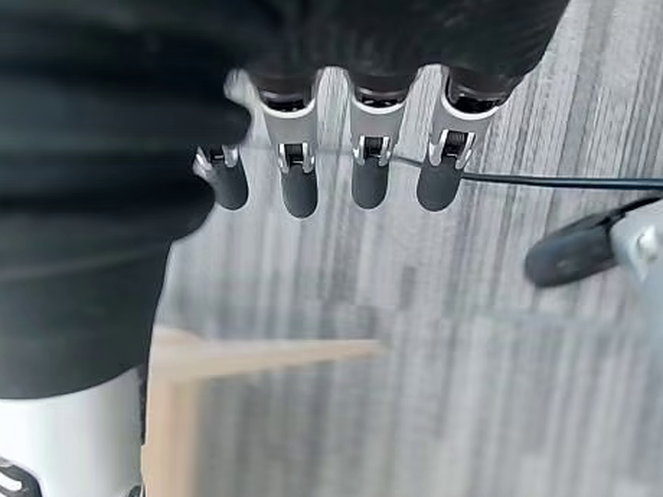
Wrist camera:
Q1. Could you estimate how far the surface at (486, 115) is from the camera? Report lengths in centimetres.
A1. 14.6

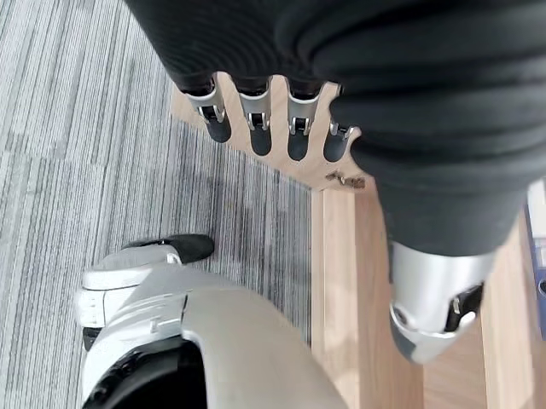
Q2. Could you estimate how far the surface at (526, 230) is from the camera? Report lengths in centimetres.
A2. 39.9

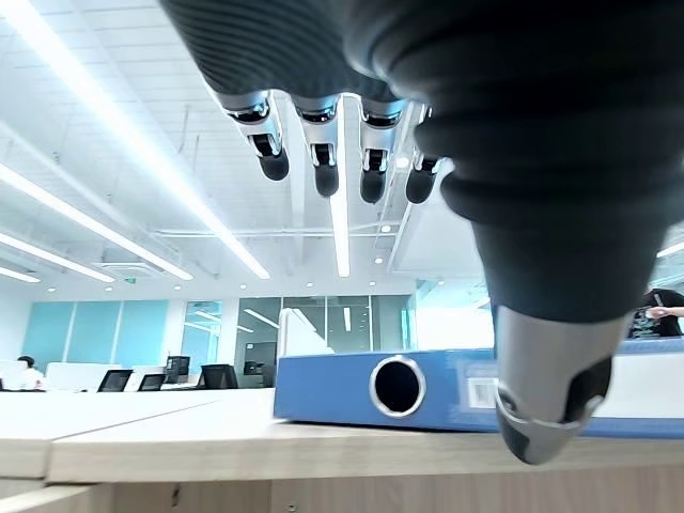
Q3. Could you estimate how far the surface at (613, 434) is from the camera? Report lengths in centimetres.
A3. 13.5

